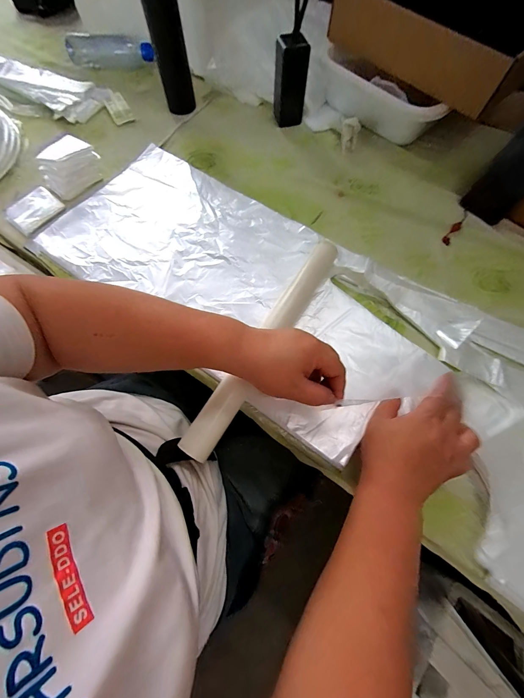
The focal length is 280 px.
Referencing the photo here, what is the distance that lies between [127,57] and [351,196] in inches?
28.17

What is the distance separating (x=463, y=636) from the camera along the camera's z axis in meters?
0.574

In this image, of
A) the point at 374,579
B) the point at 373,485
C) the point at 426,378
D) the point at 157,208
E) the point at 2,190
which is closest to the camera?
the point at 374,579

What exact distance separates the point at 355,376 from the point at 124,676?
0.336 m

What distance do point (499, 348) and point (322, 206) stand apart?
37.7cm

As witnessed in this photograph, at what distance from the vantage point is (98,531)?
0.654 feet

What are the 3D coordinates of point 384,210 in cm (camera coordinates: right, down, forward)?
(23.2, -26.3, 52.9)

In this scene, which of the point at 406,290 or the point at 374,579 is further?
the point at 406,290

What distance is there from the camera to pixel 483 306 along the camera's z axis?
1.475 feet

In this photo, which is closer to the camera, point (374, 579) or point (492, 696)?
point (374, 579)

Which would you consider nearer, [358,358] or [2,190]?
[358,358]

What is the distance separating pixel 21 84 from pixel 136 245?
578 mm

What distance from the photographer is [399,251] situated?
1.635 feet

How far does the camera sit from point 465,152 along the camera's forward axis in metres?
0.575

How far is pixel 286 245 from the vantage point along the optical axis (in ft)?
1.576

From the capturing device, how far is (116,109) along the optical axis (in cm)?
62.5

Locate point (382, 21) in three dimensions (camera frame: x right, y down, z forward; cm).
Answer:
(22.1, -60.1, 51.1)

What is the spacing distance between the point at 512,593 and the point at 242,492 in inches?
12.75

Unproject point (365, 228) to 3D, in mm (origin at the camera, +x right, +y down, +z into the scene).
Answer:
(192, -224, 520)

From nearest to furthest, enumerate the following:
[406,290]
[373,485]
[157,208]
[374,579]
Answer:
[374,579], [373,485], [406,290], [157,208]

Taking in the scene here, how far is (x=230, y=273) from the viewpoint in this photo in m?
0.465

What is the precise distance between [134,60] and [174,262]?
68.0 cm

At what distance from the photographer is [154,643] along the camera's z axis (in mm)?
177
